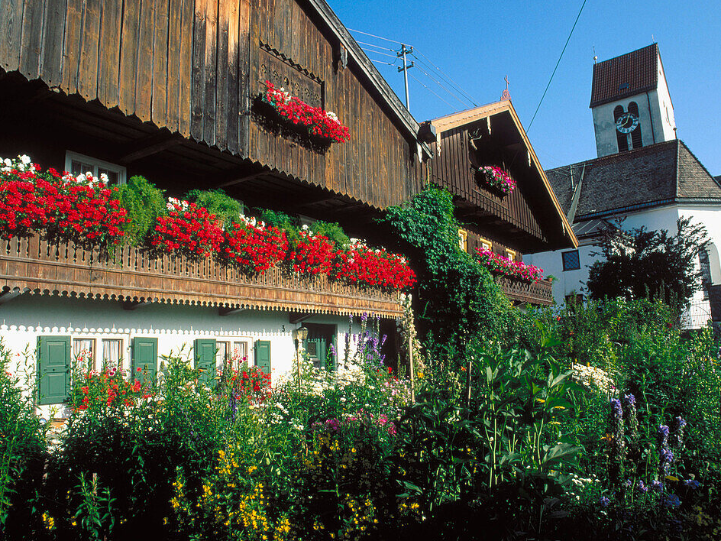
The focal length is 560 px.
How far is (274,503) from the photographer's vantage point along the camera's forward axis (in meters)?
3.93

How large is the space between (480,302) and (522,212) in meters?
7.58

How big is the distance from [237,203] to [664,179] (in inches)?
1209

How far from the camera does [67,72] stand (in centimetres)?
761

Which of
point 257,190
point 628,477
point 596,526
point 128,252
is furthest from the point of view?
point 257,190

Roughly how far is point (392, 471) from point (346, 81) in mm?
11314

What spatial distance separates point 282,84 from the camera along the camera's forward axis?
1161cm

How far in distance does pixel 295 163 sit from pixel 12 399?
7585mm

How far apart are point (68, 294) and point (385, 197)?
834 cm

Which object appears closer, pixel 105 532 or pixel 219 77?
pixel 105 532

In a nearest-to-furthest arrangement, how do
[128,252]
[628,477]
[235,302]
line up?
[628,477] < [128,252] < [235,302]

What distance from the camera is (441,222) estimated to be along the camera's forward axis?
1509cm

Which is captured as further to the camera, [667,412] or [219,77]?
[219,77]

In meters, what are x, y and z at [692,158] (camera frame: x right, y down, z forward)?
(20.44, -6.89, 34.83)

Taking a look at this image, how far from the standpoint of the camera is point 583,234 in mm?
31447

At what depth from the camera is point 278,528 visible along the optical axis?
3.63 meters

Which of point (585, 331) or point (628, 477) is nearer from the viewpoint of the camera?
point (628, 477)

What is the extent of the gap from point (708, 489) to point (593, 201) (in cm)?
3295

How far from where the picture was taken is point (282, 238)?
10475mm

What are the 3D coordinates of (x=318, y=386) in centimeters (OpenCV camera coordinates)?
(-44, 121, 588)

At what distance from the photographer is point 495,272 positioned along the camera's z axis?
1739cm

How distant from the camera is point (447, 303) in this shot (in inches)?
570

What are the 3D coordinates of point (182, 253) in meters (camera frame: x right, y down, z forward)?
(-2.81, -0.27, 8.87)
